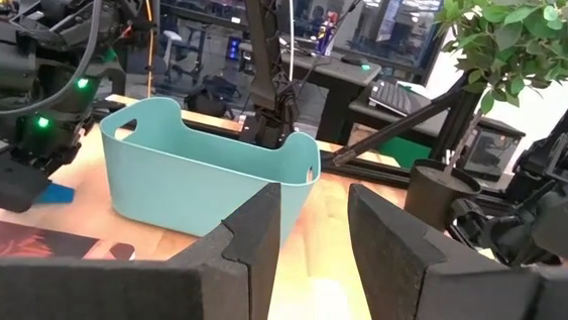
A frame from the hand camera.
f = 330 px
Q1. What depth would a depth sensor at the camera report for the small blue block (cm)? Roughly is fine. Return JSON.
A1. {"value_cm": 40}

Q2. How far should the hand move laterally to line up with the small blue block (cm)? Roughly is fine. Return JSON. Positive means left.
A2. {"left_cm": 29}

